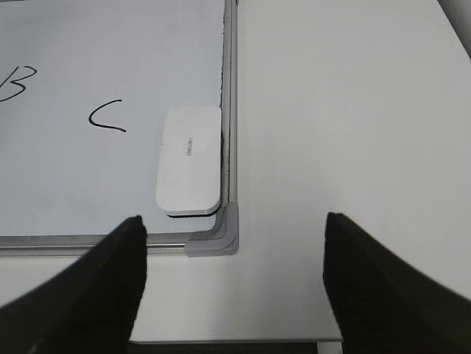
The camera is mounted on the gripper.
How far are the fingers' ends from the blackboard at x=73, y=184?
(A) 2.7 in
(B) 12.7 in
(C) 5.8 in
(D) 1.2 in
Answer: B
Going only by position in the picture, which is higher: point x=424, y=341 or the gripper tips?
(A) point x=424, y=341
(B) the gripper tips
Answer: B
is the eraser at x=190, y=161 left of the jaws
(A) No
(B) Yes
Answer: B
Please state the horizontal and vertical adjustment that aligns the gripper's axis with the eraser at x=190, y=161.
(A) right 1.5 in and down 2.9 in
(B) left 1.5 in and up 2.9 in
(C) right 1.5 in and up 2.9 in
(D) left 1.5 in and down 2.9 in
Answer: D
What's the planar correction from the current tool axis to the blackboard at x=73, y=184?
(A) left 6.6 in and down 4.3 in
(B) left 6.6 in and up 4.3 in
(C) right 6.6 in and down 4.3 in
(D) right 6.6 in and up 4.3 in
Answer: A
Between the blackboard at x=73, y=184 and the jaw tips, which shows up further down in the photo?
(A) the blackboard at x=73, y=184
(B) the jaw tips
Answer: B
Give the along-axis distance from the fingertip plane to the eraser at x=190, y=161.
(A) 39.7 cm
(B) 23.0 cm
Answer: B
